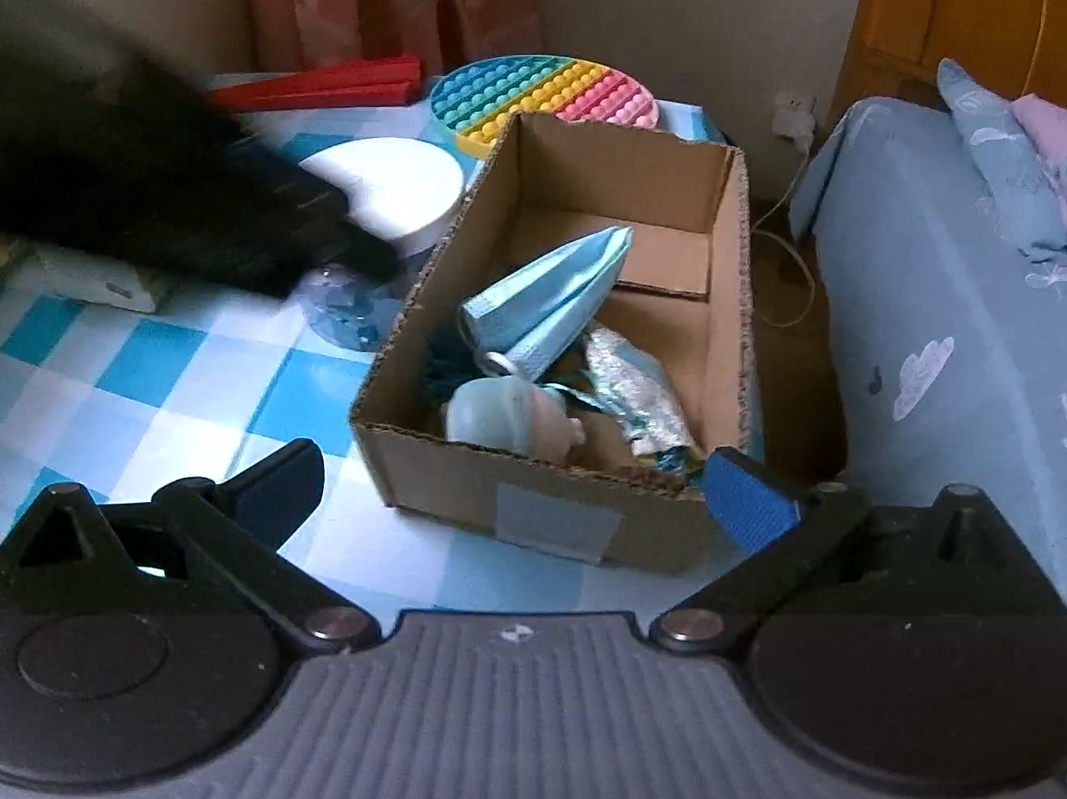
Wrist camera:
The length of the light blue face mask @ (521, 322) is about 7.6cm.
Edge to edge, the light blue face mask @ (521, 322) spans 3.8cm.
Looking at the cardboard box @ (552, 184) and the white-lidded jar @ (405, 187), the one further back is the cardboard box.
